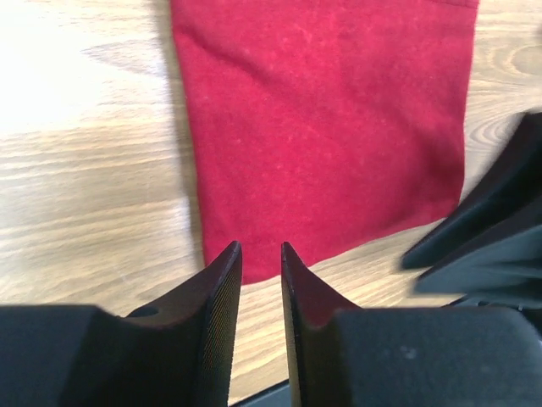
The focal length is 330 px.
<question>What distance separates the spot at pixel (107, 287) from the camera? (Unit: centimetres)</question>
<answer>Estimated at 18.9 centimetres.</answer>
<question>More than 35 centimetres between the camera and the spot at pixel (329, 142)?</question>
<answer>Nope</answer>
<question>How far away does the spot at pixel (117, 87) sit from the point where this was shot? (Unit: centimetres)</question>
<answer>Roughly 16.9 centimetres from the viewpoint.</answer>
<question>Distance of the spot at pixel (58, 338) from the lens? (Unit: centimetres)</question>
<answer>It's roughly 3.2 centimetres from the lens.</answer>
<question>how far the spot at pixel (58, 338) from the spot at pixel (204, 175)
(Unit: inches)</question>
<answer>6.5 inches</answer>
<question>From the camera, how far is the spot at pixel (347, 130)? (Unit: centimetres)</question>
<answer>Its depth is about 23.8 centimetres.</answer>
